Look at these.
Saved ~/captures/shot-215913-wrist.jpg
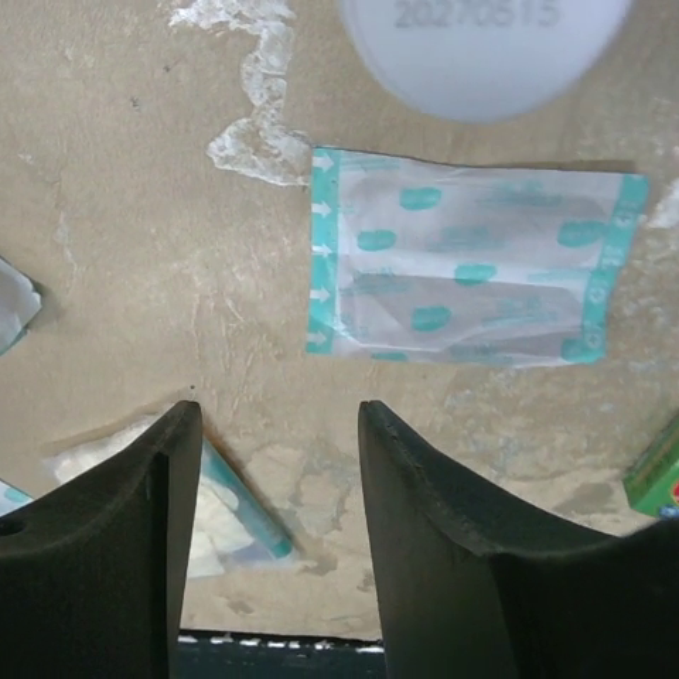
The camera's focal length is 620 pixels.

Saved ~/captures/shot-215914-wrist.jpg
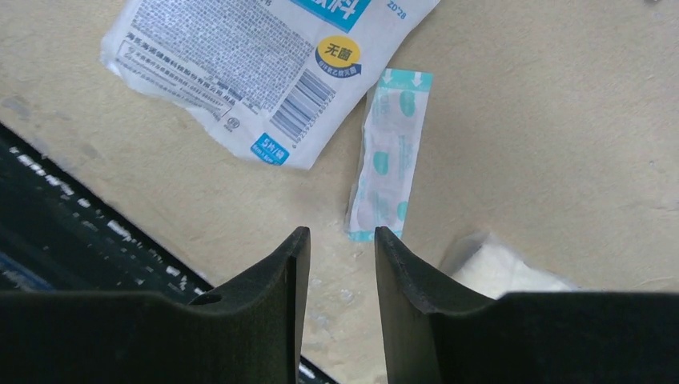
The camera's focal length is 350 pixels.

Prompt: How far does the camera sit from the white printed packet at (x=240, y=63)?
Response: About 0.142 m.

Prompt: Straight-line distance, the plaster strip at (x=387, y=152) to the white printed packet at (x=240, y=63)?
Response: About 0.077 m.

